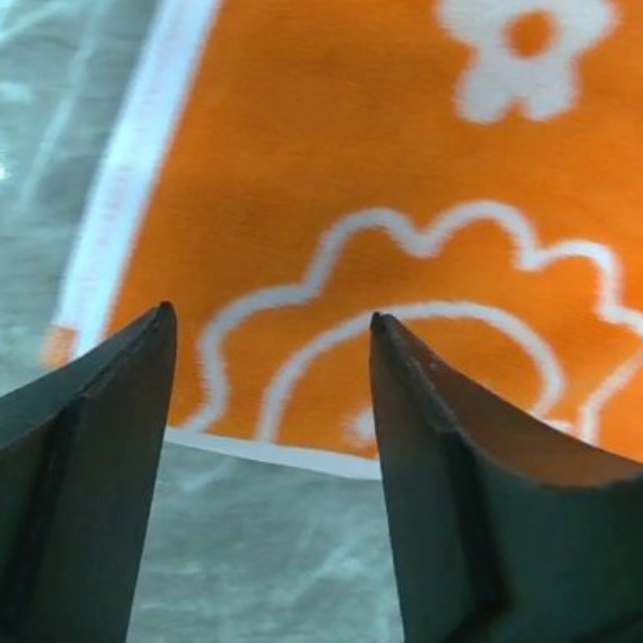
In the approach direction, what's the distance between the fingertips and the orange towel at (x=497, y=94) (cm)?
The orange towel at (x=497, y=94) is 7.1 centimeters ahead.

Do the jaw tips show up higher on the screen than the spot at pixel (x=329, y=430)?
Yes.

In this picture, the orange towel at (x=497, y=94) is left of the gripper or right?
It's right for the orange towel at (x=497, y=94).

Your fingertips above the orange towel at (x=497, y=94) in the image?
No.

